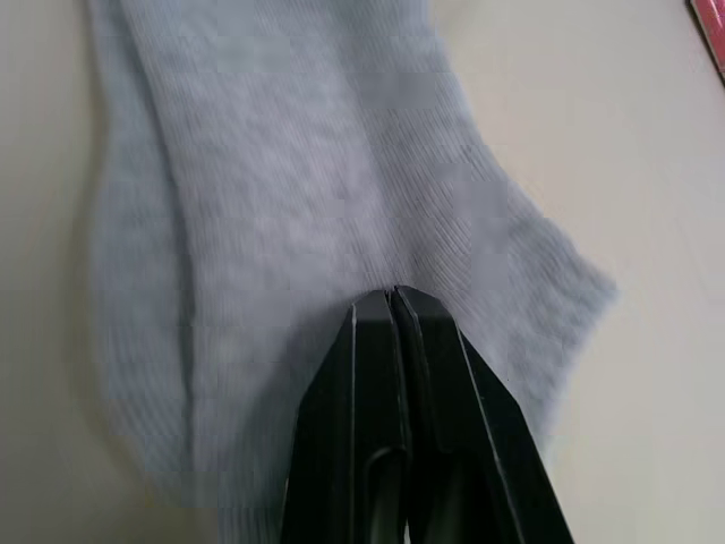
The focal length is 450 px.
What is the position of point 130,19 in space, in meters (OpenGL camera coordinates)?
(-0.046, 0.049, -0.086)

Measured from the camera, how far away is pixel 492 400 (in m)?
0.062

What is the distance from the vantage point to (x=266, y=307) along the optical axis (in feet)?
0.268

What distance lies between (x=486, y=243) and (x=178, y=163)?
0.067m

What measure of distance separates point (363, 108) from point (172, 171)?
0.049 m

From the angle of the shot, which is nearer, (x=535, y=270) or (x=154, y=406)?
(x=154, y=406)

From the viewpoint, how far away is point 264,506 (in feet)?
0.229

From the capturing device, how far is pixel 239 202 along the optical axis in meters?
0.083

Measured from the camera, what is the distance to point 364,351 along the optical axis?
0.222 ft

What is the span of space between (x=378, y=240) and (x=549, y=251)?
40 millimetres

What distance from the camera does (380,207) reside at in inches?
4.00

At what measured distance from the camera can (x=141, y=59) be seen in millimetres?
85

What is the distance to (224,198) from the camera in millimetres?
82

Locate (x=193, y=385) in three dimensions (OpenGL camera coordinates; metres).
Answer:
(-0.028, -0.019, -0.072)

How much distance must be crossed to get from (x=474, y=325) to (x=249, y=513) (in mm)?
57

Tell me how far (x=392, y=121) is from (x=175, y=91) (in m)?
0.049

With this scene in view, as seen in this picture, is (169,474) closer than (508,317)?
Yes

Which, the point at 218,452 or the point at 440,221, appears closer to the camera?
the point at 218,452

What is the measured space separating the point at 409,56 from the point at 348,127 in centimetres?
2.5

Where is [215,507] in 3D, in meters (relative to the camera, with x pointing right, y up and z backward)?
(-0.023, -0.037, -0.068)

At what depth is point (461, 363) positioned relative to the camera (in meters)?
0.066
